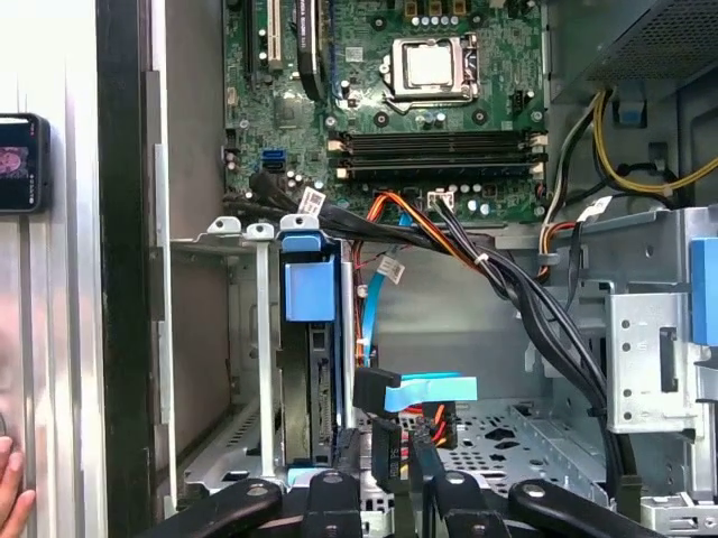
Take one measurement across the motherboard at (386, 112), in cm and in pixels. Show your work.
Real span ≈ 24.3 cm
Edges: (227, 112), (544, 112)
Span in pixels = 544 - 227 = 317 px
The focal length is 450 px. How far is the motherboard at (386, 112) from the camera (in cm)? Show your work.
Distance = focal length · real span / span in pixels = 450 · 24.3 / 317 = 34.5 cm
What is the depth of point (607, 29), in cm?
26.3
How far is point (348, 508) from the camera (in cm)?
9.9
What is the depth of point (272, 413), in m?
0.203
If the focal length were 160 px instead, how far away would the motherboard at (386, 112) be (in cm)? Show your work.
Distance = focal length · real span / span in pixels = 160 · 24.3 / 317 = 12.3 cm
